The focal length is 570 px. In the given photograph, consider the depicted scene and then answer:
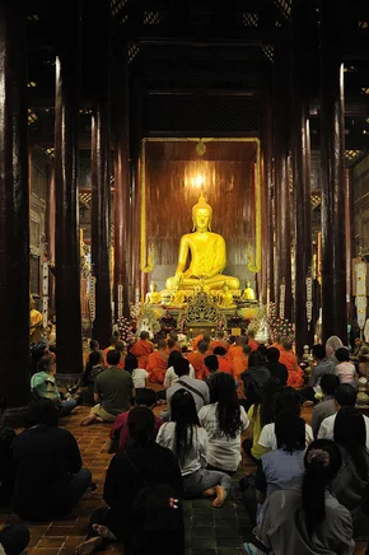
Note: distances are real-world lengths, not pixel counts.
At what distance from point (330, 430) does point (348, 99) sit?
1319cm

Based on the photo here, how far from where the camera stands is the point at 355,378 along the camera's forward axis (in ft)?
22.9

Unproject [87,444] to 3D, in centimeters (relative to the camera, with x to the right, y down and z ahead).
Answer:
(-105, 181, 608)

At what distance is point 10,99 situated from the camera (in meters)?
6.76

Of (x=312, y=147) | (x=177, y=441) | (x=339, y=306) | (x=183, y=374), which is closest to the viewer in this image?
(x=177, y=441)

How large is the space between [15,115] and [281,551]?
5795 mm

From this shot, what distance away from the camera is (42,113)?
1706cm

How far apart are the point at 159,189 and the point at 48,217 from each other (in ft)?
14.1

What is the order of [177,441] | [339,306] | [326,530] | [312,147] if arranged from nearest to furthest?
[326,530]
[177,441]
[339,306]
[312,147]

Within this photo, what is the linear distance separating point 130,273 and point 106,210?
4.68 meters

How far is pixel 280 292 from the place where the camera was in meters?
15.4

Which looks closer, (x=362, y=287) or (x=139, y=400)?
(x=139, y=400)

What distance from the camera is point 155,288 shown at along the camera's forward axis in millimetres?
19193

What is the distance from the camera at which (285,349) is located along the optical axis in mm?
8955

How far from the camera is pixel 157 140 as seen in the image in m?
21.2

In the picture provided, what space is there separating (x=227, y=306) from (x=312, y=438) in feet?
43.4

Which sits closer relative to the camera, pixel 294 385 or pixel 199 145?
pixel 294 385

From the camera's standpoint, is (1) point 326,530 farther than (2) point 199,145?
No

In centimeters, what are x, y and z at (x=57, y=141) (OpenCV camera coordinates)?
(-211, -226, 967)

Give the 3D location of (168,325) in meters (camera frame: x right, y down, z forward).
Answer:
(-0.44, 1.33, 15.77)

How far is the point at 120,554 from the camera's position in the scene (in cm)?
342

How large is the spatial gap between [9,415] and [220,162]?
16763 mm

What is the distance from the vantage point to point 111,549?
3.53m
